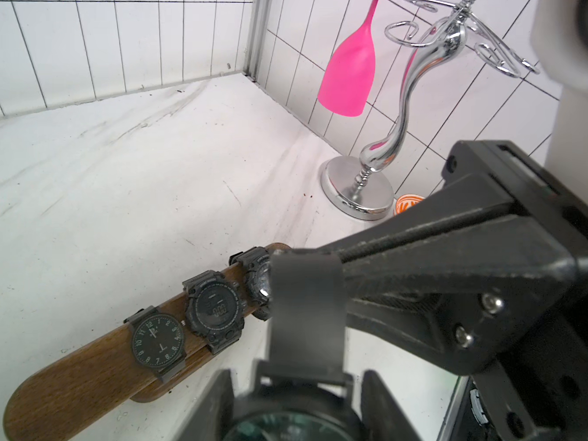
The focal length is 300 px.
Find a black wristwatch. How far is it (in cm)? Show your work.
Pixel: (216, 307)
Endpoints: (186, 320), (242, 302)
Size in pixels = sqrt((242 - 186)^2 + (320 - 302)^2) = 59 px
Actual size ≈ 4.9 cm
Distance from the camera = focal length * actual size / size in pixels = 300 * 4.9 / 59 = 24.9 cm
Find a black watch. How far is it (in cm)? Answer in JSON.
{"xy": [255, 259], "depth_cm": 29.2}
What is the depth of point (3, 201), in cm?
35.2
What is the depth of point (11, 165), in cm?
38.2
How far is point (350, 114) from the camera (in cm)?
48.9
